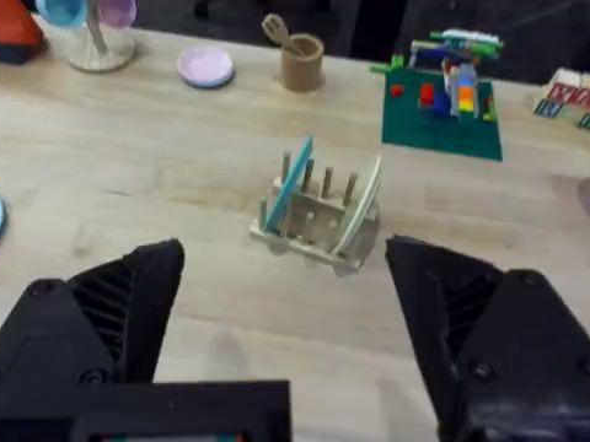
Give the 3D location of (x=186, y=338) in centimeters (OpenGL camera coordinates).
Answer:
(-10.7, -11.5, -44.0)

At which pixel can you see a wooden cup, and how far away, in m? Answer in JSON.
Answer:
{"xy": [302, 62], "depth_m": 0.601}

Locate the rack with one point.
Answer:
[312,227]

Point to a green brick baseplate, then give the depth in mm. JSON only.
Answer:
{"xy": [443, 111], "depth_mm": 617}

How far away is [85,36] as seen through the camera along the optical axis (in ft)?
2.193

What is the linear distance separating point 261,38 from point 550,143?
5.321 ft

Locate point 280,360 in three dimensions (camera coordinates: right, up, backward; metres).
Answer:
(-0.014, -0.135, -0.436)

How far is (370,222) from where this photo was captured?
0.528 m

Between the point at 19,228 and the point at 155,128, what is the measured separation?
0.668 feet

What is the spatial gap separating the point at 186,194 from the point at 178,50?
10.83 inches

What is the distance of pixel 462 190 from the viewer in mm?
567

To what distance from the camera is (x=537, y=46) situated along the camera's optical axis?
213.0 cm

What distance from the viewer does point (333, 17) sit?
208.4 centimetres

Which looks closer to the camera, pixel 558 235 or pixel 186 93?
pixel 558 235

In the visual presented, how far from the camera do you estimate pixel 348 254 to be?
48.5 centimetres

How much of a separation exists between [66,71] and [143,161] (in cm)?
21.3

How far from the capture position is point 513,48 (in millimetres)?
2113

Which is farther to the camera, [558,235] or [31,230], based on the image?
[558,235]

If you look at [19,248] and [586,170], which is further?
[586,170]

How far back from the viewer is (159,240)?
49.6 cm
